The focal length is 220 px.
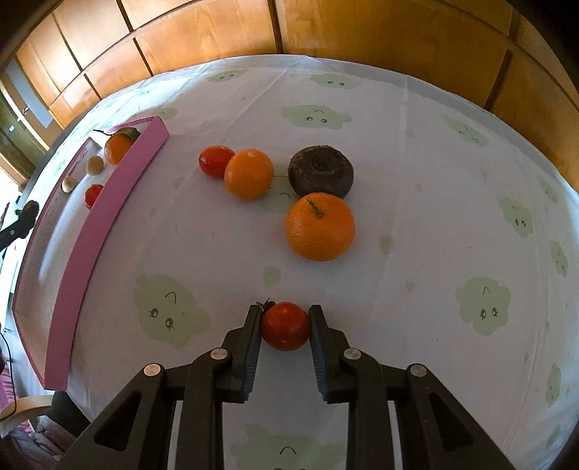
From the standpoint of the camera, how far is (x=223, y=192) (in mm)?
164

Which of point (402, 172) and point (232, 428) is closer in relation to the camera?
point (232, 428)

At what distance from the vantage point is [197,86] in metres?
0.253

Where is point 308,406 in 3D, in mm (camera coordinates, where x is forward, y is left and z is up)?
(104, -13, -87)

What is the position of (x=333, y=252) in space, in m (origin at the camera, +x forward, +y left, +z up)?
(0.118, -0.026, 0.000)

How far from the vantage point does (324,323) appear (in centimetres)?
10.2

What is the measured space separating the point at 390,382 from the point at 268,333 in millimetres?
64

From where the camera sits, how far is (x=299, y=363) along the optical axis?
0.115 m

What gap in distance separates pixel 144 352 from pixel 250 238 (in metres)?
0.113

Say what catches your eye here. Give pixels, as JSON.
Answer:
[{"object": "stem", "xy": [268, 305]}]

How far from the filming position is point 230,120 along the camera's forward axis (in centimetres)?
20.1

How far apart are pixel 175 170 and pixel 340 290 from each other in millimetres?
176

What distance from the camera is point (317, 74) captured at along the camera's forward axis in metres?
0.230

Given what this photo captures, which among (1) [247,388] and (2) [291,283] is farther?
(2) [291,283]

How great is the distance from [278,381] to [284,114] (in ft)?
0.756

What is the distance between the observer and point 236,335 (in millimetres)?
95

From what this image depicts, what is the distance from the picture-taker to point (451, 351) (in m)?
0.105

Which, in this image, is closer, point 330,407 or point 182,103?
point 330,407
